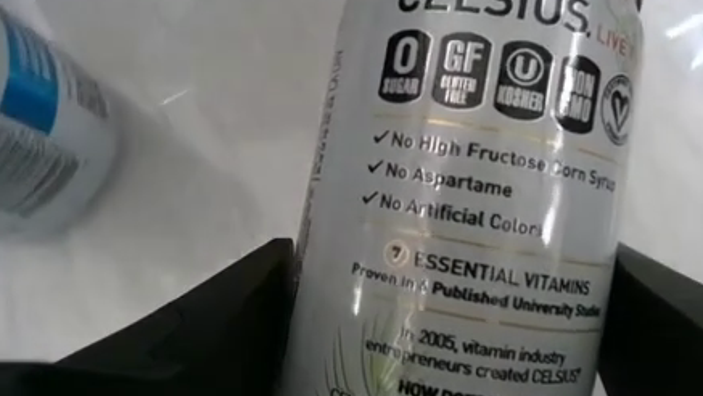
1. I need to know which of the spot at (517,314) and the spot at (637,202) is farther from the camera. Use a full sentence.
Comparing the spot at (517,314) with the spot at (637,202), the object at greater depth is the spot at (637,202).
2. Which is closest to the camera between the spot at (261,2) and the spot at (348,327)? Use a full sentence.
Of the two, the spot at (261,2) and the spot at (348,327), the one nearest the camera is the spot at (348,327).
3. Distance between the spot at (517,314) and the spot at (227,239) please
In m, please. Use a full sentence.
The straight-line distance between the spot at (517,314) and the spot at (227,239) is 0.103 m.
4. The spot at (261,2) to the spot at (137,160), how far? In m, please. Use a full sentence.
Measured in 3D, the distance from the spot at (261,2) to the spot at (137,160) is 0.064 m.
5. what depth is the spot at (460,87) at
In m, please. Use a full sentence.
From the viewpoint of this photo, the spot at (460,87) is 0.068 m away.
